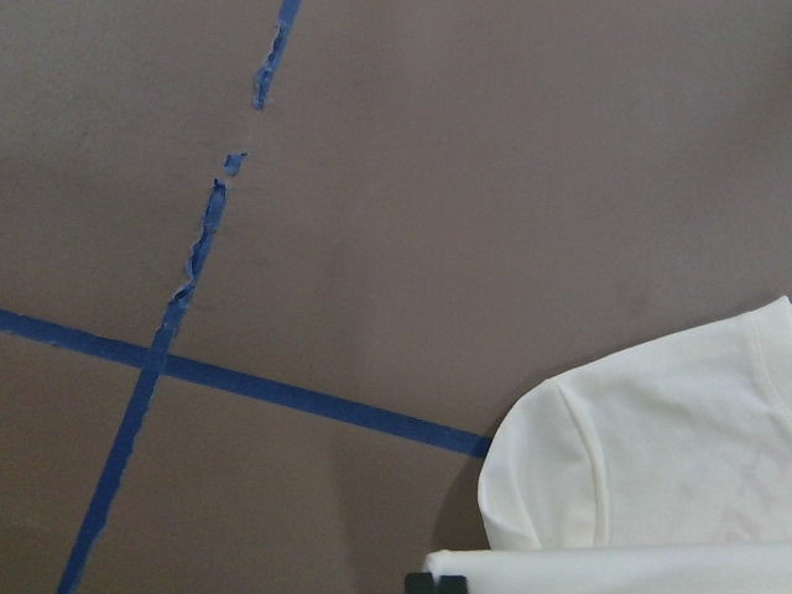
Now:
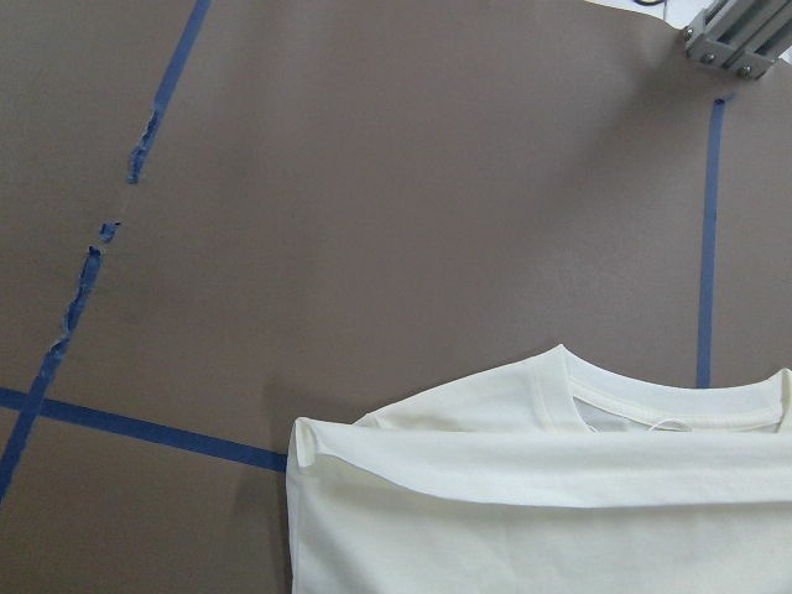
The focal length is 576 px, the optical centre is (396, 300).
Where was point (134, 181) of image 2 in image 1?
[260, 106]
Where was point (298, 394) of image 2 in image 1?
[461, 353]
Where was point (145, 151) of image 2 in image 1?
[271, 73]
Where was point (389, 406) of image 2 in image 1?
[573, 370]
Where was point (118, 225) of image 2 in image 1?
[244, 156]
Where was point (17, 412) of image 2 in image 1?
[138, 370]
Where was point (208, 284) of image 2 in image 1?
[349, 223]
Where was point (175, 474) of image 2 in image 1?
[319, 446]
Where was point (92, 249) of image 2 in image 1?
[216, 183]
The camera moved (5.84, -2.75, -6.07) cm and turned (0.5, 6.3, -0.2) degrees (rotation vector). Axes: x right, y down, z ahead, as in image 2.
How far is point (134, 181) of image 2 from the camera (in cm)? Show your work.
Same point in image 1: (260, 106)
Lens distortion: small
Corrected for the turn = (260, 106) rotated by (-0.5, -6.3, 0.2) degrees = (192, 105)
Disparity in y = 105 - 181 = -76 px
Pixels from centre = 105 - 300 = -195 px
Depth = (focal length × move down - pixels from centre × move ahead) / disparity = (576 × (-2.75) - (-195) × (-6.07)) / (-76) = (-1584 - 1183.65) / (-76) = -2767.65 / (-76) = 36.4 cm
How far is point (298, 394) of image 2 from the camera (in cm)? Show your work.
Same point in image 1: (461, 353)
Lens distortion: small
Corrected for the turn = (461, 353) rotated by (-0.5, -6.3, 0.2) degrees = (397, 358)
Disparity in x = 397 - 298 = 99 px
Pixels from centre = 397 - 396 = 1 px
Depth = (focal length × move right - pixels from centre × move ahead) / disparity = (576 × 5.84 - 1 × (-6.07)) / 99 = (3363.84 - (-6.07)) / 99 = 3369.91 / 99 = 34.0 cm
